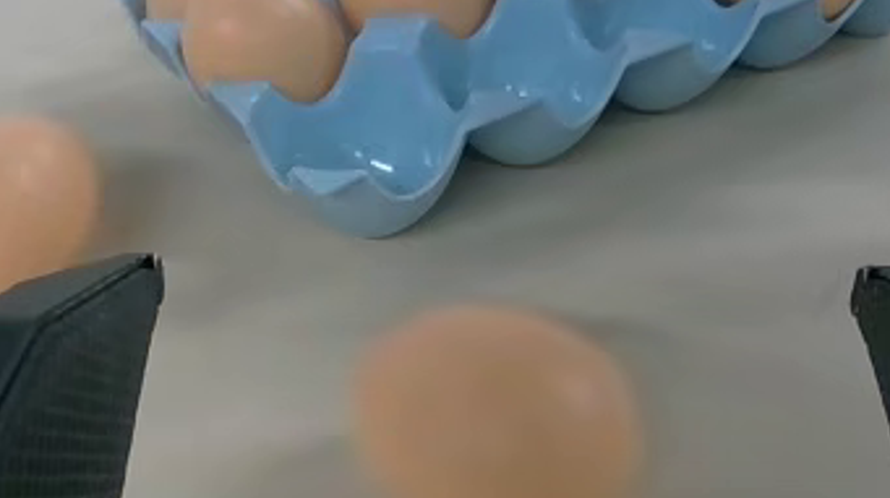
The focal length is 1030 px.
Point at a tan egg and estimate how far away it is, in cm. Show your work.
Pixel: (499, 421)
Opposite edges: (356, 423), (640, 442)
Size in pixels = √((640 - 356)² + (442 - 423)²) = 285 px
Actual size ≈ 5.0 cm
Depth = focal length × actual size / size in pixels = 1030 × 5.0 / 285 = 18.1 cm
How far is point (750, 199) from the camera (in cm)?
24.9
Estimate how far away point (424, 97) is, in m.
0.237
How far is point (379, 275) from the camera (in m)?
0.228
